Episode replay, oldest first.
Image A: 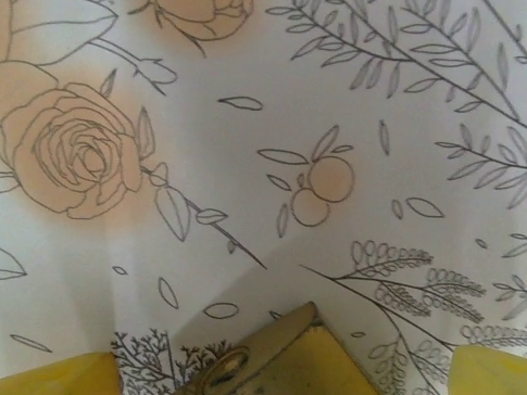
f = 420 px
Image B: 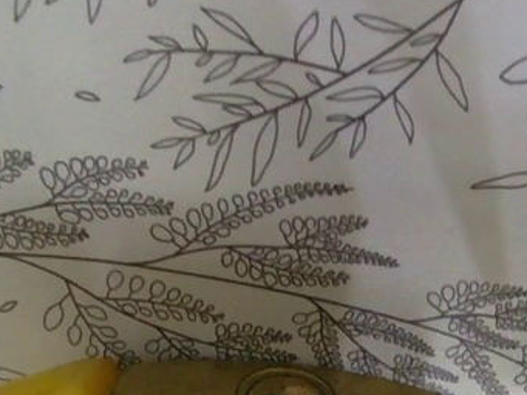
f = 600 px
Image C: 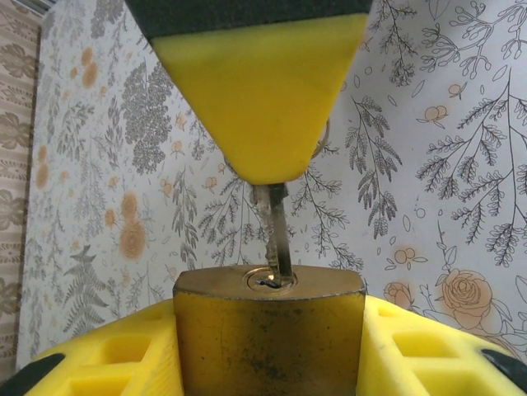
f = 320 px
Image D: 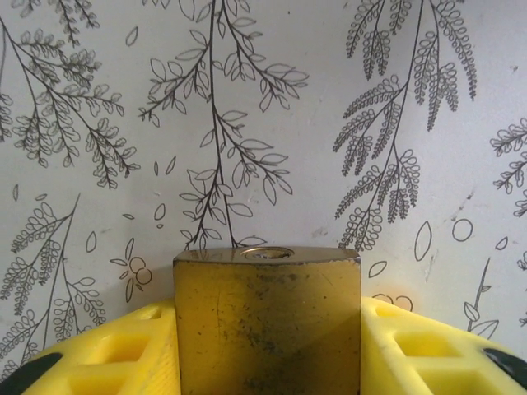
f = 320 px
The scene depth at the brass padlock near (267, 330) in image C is 7.5 centimetres.
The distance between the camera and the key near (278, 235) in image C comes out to 8.1 centimetres.
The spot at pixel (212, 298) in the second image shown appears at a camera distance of 9.3 centimetres.
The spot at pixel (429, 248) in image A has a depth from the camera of 9.3 centimetres.
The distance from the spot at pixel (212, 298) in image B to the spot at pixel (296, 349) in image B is 1.5 centimetres.
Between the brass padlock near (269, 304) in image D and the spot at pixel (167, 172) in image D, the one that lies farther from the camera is the spot at pixel (167, 172) in image D.
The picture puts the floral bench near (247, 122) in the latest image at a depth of 9.0 centimetres.
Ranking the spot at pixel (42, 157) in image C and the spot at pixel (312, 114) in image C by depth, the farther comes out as the spot at pixel (42, 157) in image C.
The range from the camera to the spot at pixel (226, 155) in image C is 6.9 centimetres.
